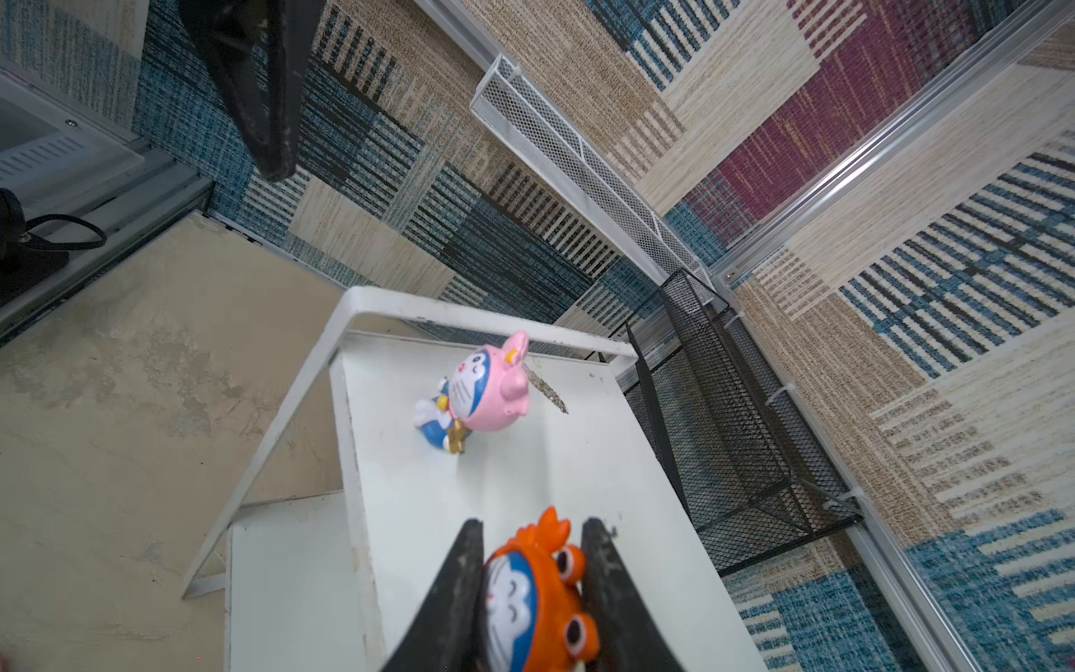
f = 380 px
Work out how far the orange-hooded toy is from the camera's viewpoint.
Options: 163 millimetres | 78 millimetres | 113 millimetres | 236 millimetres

78 millimetres

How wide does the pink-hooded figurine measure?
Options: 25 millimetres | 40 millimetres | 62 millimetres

25 millimetres

